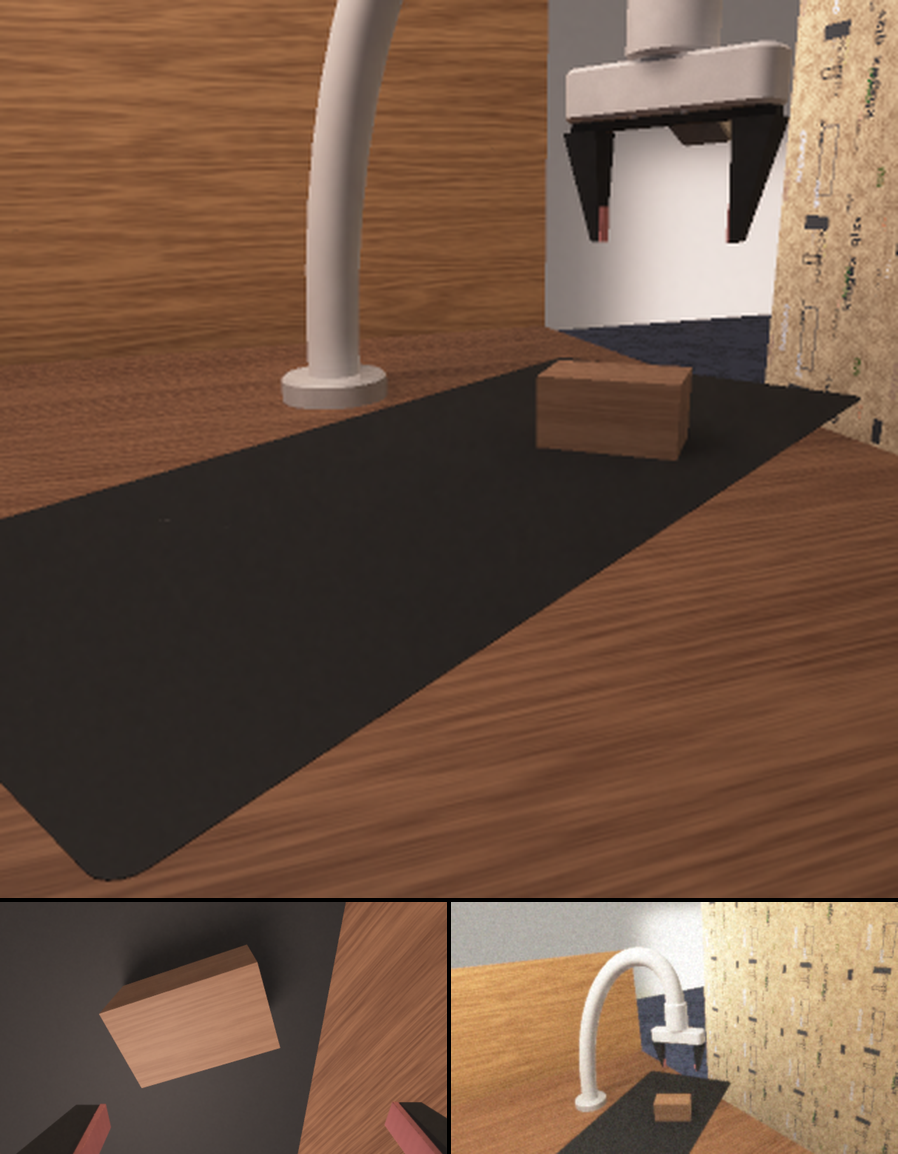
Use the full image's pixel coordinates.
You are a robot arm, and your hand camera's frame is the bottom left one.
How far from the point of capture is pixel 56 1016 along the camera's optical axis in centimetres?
21.4

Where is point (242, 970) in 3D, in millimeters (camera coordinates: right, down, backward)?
(10, -31, -153)

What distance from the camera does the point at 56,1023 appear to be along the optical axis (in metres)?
0.216

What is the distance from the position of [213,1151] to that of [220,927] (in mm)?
213

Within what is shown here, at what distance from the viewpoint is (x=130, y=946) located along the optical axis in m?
0.193

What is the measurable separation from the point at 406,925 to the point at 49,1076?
294 millimetres

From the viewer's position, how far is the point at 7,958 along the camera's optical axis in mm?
194

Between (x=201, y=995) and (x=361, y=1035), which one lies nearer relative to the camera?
(x=201, y=995)

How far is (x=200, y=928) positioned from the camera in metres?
0.190

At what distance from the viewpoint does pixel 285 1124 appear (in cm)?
27.2

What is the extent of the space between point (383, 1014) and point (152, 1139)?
23.3 centimetres

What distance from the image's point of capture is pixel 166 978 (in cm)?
18.3

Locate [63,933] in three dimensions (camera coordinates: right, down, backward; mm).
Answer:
(-105, -62, -188)

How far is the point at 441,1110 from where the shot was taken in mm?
273

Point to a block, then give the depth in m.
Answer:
[192, 1018], 0.164 m

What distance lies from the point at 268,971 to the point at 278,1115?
13.9 cm

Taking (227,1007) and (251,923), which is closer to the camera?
(227,1007)
